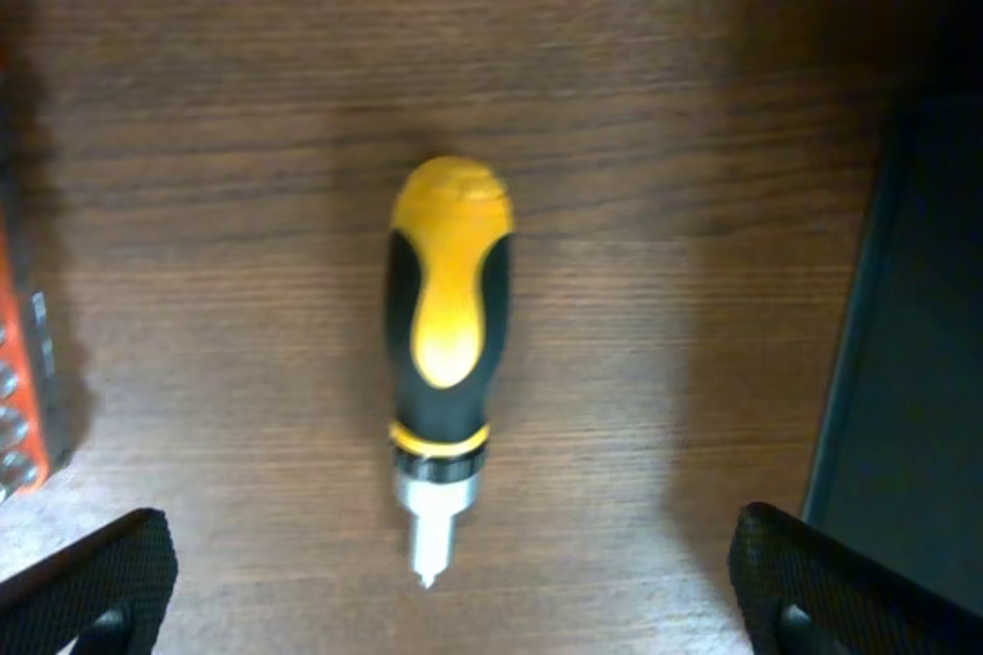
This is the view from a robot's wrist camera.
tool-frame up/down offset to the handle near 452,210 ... up: 4.1 cm
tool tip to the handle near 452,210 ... 6.2 cm
